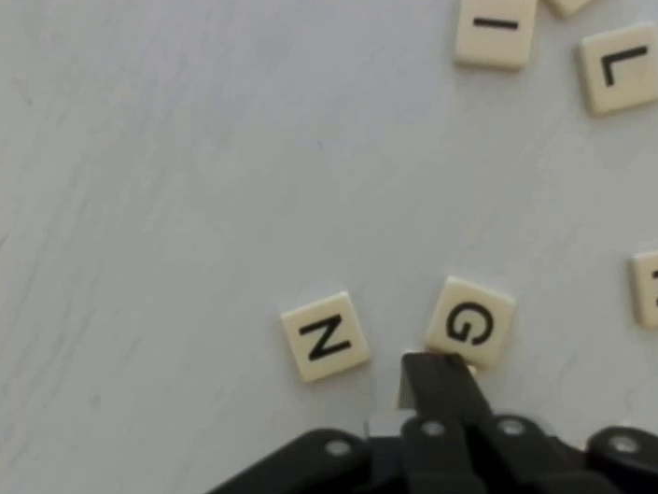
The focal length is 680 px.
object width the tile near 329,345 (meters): 0.019
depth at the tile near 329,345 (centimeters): 17.7
